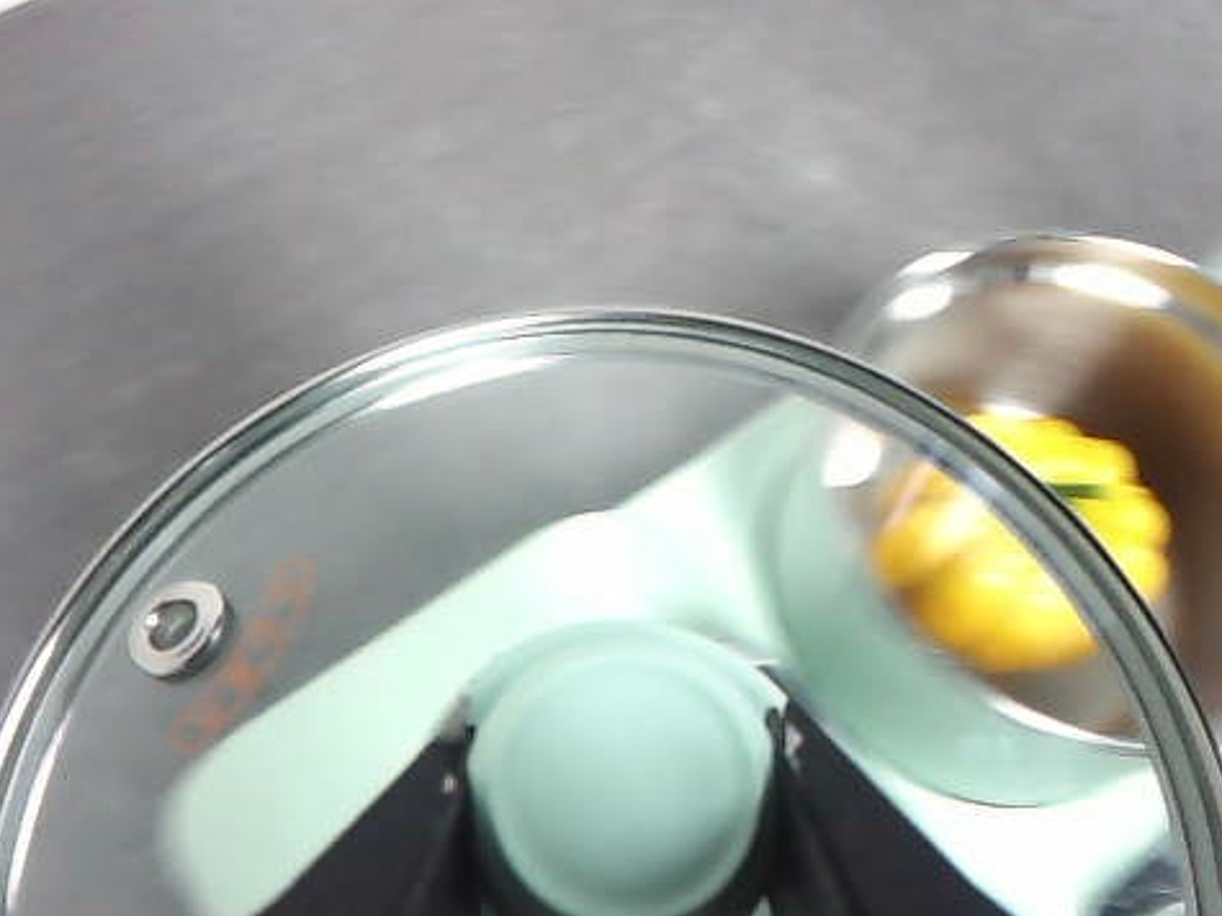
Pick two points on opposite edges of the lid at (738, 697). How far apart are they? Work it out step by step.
Actual size ≈ 15.0 cm
Opposite edges: (14, 697), (1189, 697)
Apparent size = 1189 − 14 = 1175 px
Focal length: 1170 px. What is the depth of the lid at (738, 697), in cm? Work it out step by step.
Depth = focal length × actual size / apparent size = 1170 × 15.0 / 1175 = 14.9 cm
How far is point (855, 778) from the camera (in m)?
0.103
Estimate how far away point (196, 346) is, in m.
0.469
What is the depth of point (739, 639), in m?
0.354
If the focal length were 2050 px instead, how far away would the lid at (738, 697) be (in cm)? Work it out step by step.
Depth = focal length × actual size / apparent size = 2050 × 15.0 / 1175 = 26.2 cm
